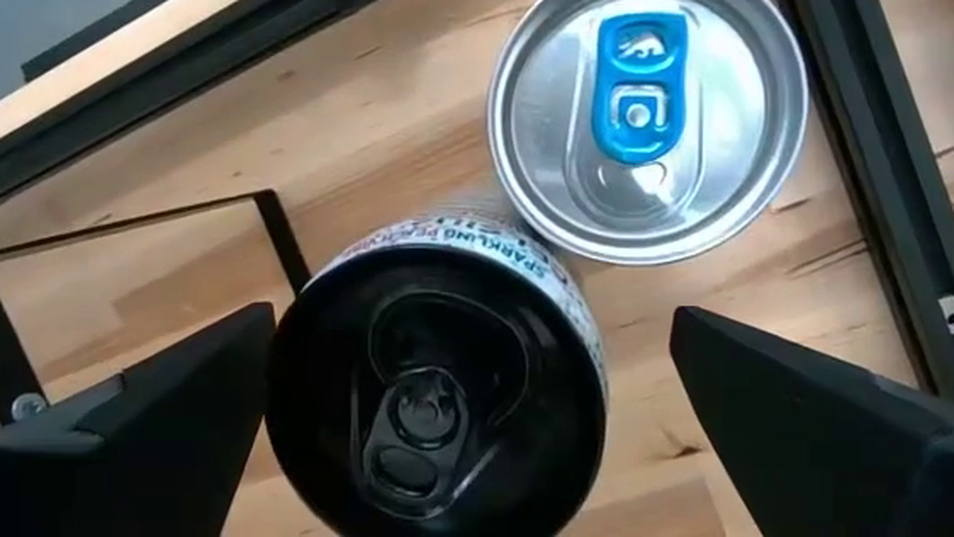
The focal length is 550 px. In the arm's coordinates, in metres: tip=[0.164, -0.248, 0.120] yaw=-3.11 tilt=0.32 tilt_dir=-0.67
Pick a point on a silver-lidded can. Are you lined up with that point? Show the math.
Silver-lidded can: pixel (650, 106)
Going straight down, the gripper lands at: (490, 324)
Gap right in the image: about 0.026 m
Gap up in the image: about 0.042 m
Image right, in the arm's axes = (cos(yaw), sin(yaw)) = (cos(-3.11), sin(-3.11)) = (-1.000, -0.032)
Image up, in the arm's axes = (-sin(yaw), cos(yaw)) = (0.032, -1.000)
Move = gap right * image right + gap up * image up = 0.026 * (-1.000, -0.032) + 0.042 * (0.032, -1.000) = (-0.025, -0.043) m
Target = tip + move = (0.164, -0.248) + (-0.025, -0.043) = (0.139, -0.291) m
Length of the move = sqrt((-0.025)^2 + (-0.043)^2) = 0.050 m
Lined up (within 0.02 m)? 0.050 >= 0.02, so no
